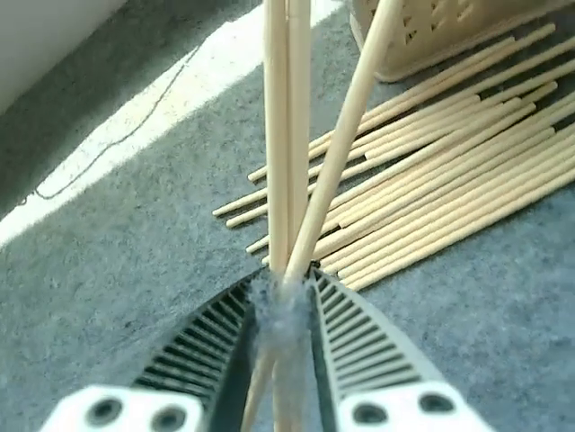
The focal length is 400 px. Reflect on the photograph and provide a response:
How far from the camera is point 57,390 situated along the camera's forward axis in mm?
317

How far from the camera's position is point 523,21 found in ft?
0.827

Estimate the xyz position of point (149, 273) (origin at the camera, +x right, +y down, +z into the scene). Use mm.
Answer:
(-107, 45, 315)

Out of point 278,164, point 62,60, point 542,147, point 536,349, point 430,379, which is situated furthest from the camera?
point 62,60

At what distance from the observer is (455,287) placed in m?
0.234

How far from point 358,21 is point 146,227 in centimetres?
21.7

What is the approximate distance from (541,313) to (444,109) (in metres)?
0.131

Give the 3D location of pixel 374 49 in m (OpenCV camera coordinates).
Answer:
(0.023, -0.044, 0.109)

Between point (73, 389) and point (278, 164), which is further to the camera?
point (73, 389)

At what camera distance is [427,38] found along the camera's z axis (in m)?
0.249

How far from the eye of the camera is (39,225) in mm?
375

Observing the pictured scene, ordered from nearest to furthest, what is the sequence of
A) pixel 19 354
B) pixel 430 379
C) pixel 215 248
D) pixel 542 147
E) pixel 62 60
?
pixel 430 379, pixel 542 147, pixel 215 248, pixel 19 354, pixel 62 60

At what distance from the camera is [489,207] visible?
234 mm

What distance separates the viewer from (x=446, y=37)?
0.829 ft

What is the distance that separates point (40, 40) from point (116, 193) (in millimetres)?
190

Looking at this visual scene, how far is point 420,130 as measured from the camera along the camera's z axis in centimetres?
26.0

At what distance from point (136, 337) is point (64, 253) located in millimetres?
111

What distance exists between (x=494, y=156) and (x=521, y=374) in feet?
0.400

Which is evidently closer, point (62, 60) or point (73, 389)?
point (73, 389)

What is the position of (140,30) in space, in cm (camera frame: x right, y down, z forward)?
(-14.1, -17.8, 39.0)

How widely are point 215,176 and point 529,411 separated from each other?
24.7cm

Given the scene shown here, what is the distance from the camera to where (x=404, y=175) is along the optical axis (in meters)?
0.258
